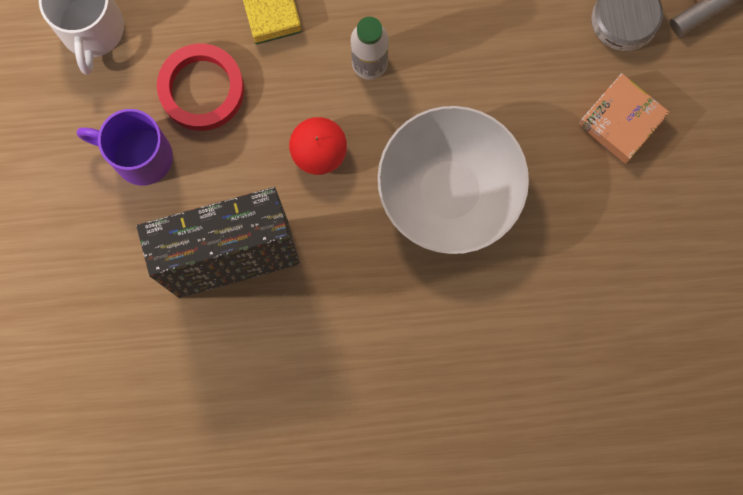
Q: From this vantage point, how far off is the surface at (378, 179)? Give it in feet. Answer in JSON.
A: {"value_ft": 4.9}
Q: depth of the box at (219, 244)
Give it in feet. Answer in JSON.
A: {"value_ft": 4.4}
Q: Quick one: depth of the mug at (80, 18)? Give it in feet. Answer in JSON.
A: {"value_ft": 5.2}
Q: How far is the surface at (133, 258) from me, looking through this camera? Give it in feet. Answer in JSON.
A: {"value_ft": 5.1}
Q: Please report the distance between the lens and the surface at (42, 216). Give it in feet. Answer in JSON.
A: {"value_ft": 5.1}
